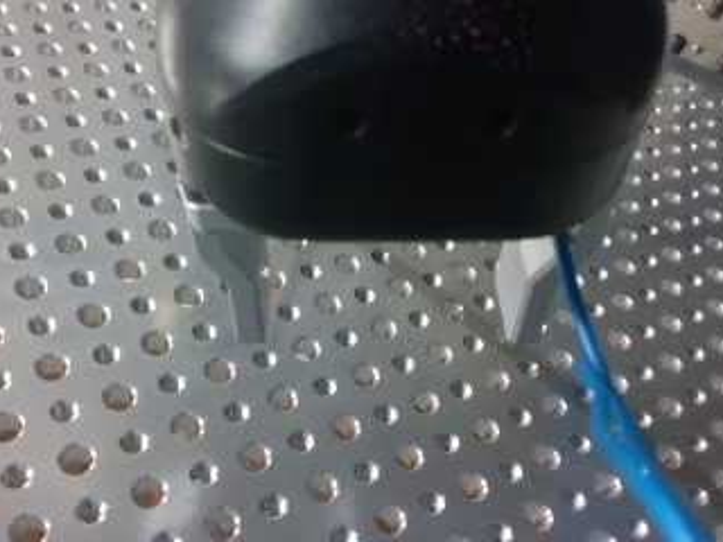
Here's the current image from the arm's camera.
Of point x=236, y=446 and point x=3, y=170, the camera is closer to point x=236, y=446.
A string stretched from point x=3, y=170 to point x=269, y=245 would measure 9.0 cm.
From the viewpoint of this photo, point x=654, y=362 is 25.0 cm away.
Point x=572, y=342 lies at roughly 24.6 cm from the camera.
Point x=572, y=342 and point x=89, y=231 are 16.9 cm apart.
